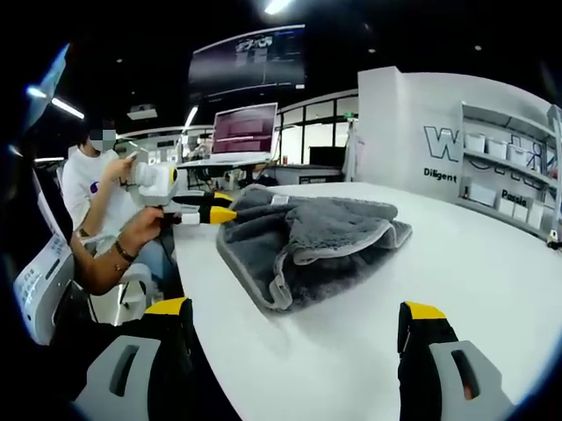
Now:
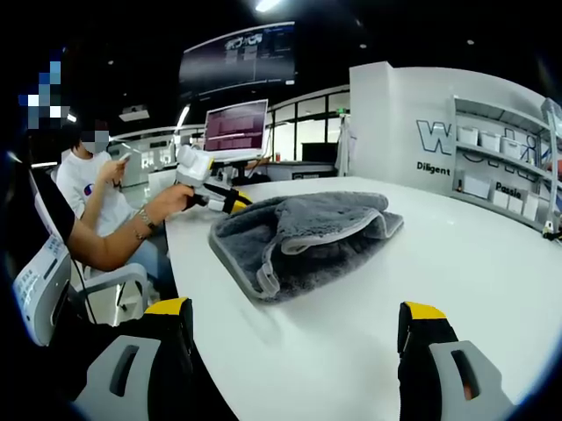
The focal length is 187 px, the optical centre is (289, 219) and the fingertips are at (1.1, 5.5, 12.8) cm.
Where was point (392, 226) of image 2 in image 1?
[401, 236]
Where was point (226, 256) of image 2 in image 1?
[236, 264]
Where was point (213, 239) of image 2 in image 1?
[222, 244]
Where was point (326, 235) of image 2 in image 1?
[340, 248]
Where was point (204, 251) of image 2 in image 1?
[212, 256]
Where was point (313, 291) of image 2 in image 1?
[323, 302]
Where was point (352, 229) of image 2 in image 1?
[365, 242]
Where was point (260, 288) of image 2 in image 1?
[271, 298]
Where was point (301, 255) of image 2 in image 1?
[312, 265]
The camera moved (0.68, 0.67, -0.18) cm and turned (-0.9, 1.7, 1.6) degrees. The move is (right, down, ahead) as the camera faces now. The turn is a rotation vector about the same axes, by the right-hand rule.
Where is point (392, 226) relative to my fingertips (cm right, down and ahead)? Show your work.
Same point in image 1: (401, 236)
Lens distortion: too large to triangulate
Estimated depth ≈ 29.3 cm
Right of the camera ≈ 18.0 cm
Down from the camera ≈ 1.3 cm
From the fingertips = (right, down, depth) - fingertips = (18.0, 1.3, 29.3) - (1.1, 5.5, 12.8) = (16.9, -4.2, 16.5) cm
Between the fingers? no
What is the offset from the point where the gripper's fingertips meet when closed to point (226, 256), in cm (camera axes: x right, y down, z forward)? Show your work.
Same point in image 1: (236, 264)
Lens distortion: small
Corrected for the turn = (236, 264) rotated by (0.9, -1.7, -1.6) degrees = (231, 263)
Disparity in y = 263 - 256 = 7 px, too small to triangulate
Estimated depth ≈ 22.0 cm
Right of the camera ≈ -7.7 cm
Down from the camera ≈ 4.6 cm
From the fingertips = (right, down, depth) - fingertips = (-7.7, 4.6, 22.0) - (1.1, 5.5, 12.8) = (-8.8, -0.9, 9.2) cm
Between the fingers? no
